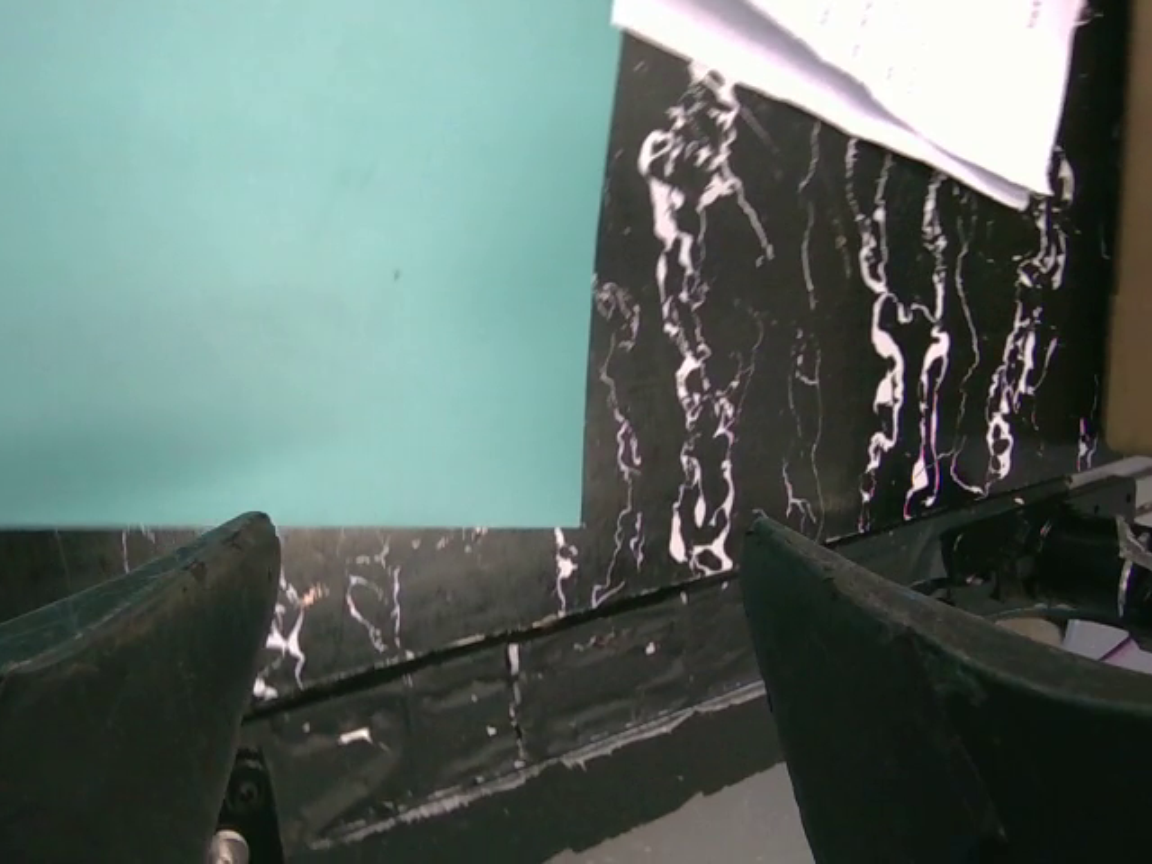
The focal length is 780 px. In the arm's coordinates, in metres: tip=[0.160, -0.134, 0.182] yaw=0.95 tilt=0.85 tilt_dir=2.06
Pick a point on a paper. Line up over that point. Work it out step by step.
Paper: at (186, 234)
Going straight down, the gripper lands at: (311, 430)
Gap right in the image ≈ -0.041 m
Gap up in the image ≈ 0.071 m
Image right, in the arm's axes = (cos(yaw), sin(yaw)) = (cos(0.95), sin(0.95)) = (0.582, 0.813)
Image up, in the arm's axes = (-sin(yaw), cos(yaw)) = (-0.813, 0.582)
Move = gap right * image right + gap up * image up = -0.041 * (0.582, 0.813) + 0.071 * (-0.813, 0.582) = (-0.082, 0.008) m
New position = tip + move = (0.160, -0.134) + (-0.082, 0.008) = (0.078, -0.126) m
Distance to move = sqrt((-0.082)^2 + 0.008^2) = 0.082 m
Already lined up (within 0.02 m)? 0.082 >= 0.02, so no
